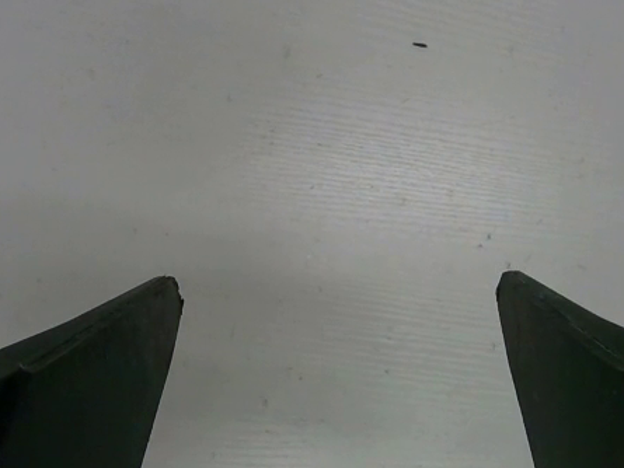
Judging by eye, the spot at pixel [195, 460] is 0.284 meters from the camera.
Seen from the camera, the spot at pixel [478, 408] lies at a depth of 0.294 meters.
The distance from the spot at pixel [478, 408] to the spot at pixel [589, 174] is 0.142 meters.
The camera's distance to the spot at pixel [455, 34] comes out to 0.285 meters.
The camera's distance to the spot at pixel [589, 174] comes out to 0.294 meters.
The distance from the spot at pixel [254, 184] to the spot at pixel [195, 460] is 0.141 meters.
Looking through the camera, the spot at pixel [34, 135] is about 0.272 meters away.
